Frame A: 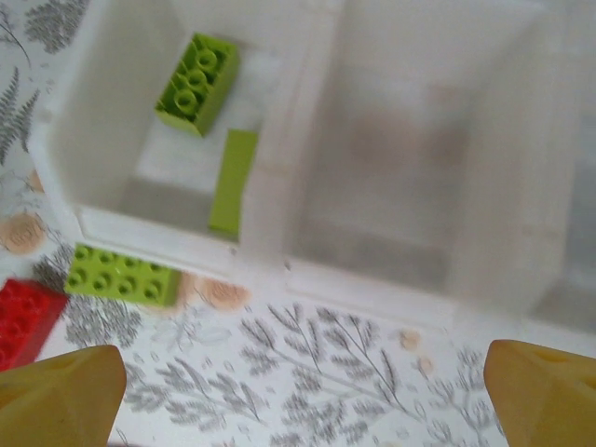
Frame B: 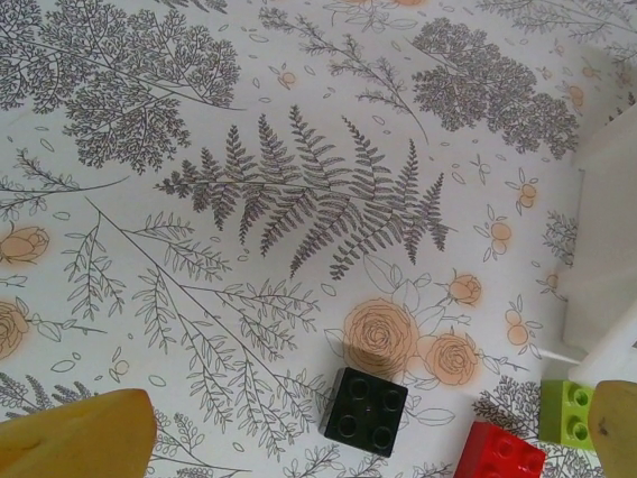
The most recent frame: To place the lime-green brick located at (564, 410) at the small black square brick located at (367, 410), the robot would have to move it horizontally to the left in the image.
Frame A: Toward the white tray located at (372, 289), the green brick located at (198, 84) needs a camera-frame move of 0.11 metres to the right, 0.13 metres down and 0.06 metres back.
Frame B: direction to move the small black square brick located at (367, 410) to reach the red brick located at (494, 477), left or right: right
